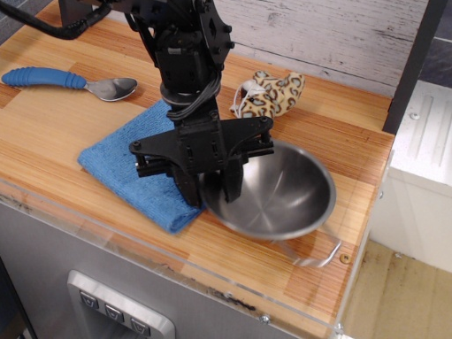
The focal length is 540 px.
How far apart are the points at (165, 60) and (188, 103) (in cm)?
3.0
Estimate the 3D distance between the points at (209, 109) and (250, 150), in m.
0.073
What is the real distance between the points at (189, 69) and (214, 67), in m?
0.017
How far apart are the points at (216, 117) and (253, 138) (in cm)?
7.3
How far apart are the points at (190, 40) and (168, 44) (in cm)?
1.4
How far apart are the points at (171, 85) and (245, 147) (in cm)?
8.1
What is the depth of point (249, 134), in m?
0.373
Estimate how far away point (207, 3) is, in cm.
31.0
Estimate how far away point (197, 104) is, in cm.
34.0
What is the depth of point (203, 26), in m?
0.306
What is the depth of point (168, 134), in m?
0.389
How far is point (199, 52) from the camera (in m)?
0.326
